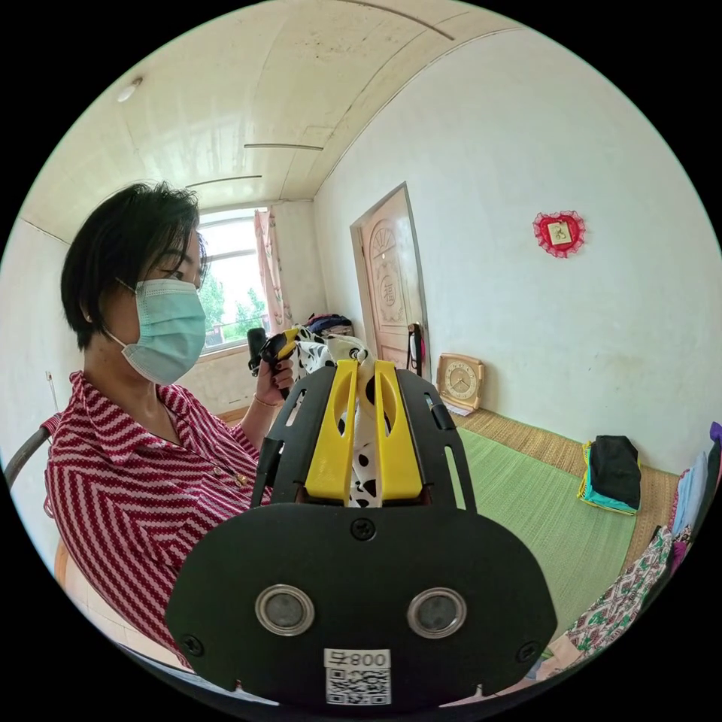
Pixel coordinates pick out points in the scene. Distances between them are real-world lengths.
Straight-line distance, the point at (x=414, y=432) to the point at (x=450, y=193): 144.1 centimeters.
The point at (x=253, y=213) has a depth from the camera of 214.4 centimeters.
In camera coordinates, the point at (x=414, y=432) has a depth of 7.6 centimeters.
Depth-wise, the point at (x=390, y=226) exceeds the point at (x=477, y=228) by 55.1 centimeters.
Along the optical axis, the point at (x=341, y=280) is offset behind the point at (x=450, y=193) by 136.2 centimeters.
